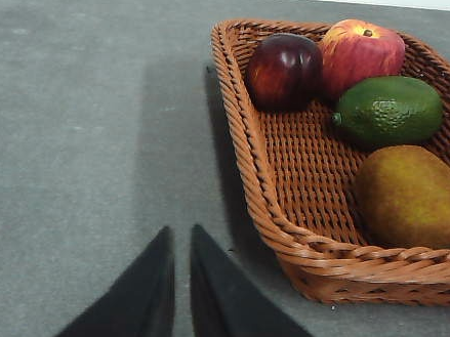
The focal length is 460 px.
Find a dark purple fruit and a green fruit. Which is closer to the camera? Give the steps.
Dark purple fruit: at (285, 70), depth: about 36.7 cm
Green fruit: at (390, 112), depth: about 33.1 cm
Comparison: 33.1 < 36.7
Answer: green fruit
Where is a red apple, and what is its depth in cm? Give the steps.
Location: (360, 53)
Edges: (322, 66), (399, 35)
Size in the image = sqrt((399 - 322)^2 + (66 - 35)^2) = 83 px
Real size: about 6.6 cm
Distance = focal length * real size / size in the image = 460 * 6.6 / 83 = 36.6 cm
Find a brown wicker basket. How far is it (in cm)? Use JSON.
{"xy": [278, 159], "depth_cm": 33.6}
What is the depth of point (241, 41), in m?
0.426
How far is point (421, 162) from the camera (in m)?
0.265
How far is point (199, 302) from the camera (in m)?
0.104
